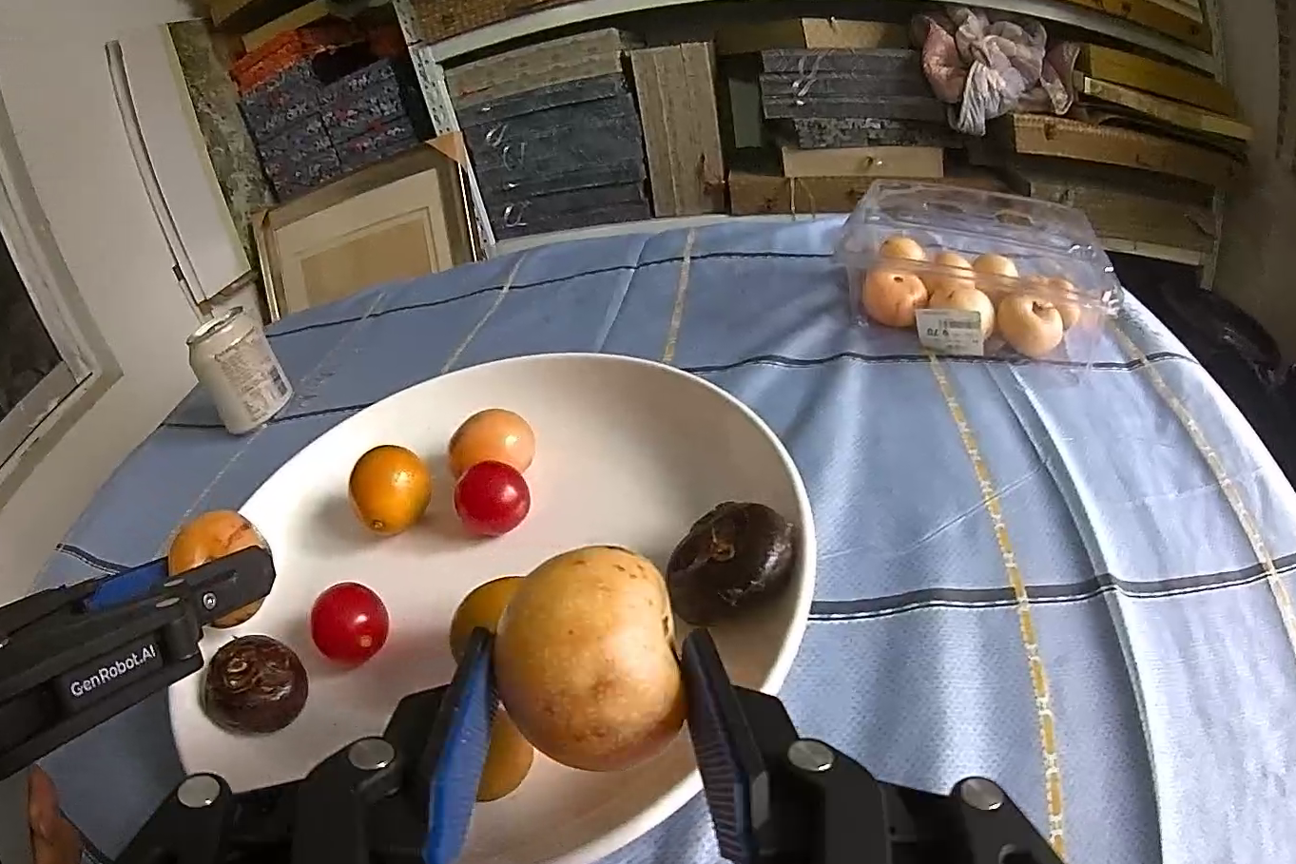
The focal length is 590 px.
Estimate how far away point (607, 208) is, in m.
1.190
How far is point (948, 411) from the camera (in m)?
0.245
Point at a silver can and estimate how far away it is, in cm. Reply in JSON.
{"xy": [235, 361], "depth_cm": 36.9}
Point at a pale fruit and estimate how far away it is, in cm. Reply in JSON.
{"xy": [589, 679], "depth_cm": 9.9}
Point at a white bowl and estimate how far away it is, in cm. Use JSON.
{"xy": [642, 447], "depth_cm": 25.9}
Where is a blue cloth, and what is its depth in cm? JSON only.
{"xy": [1080, 593], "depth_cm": 15.7}
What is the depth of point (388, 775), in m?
0.072
